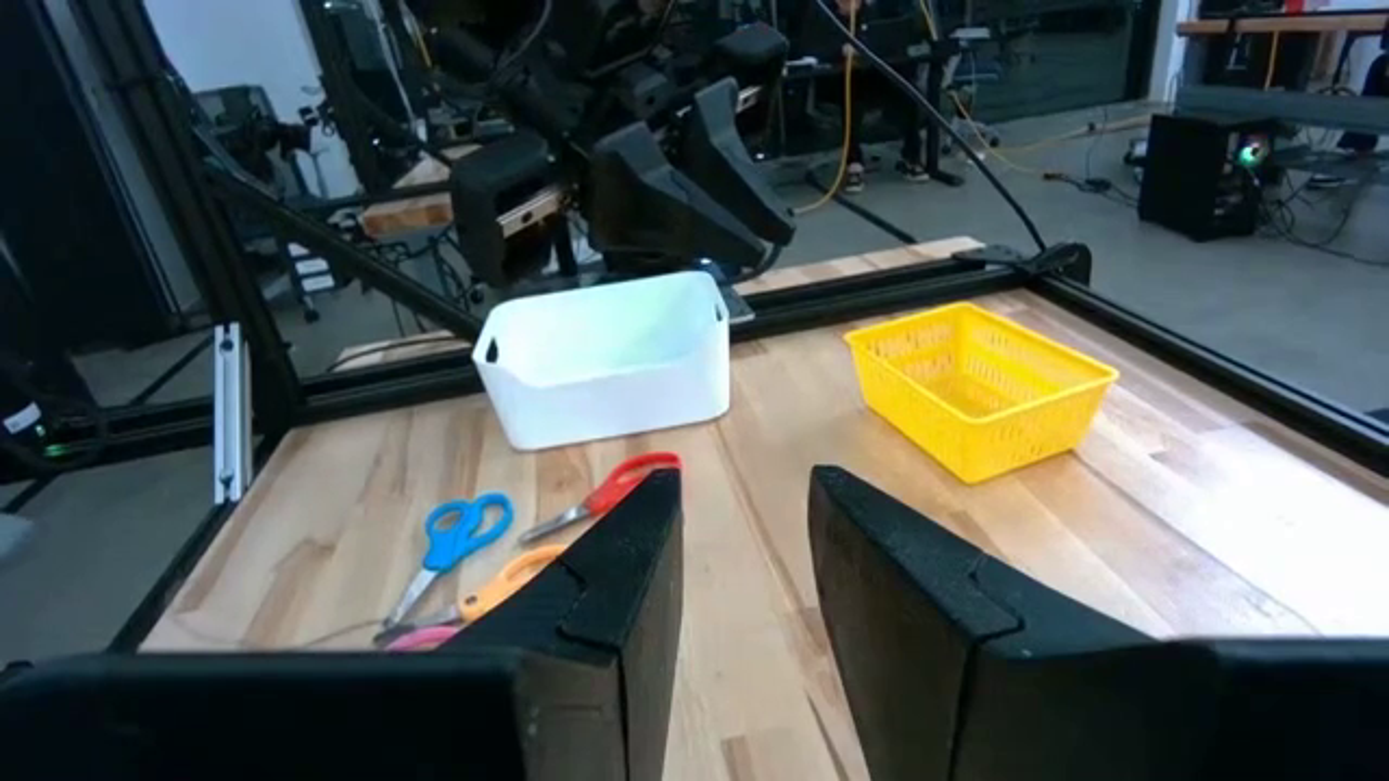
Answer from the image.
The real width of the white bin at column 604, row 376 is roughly 18.6 cm.
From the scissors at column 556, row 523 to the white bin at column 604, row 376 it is 11.8 cm.
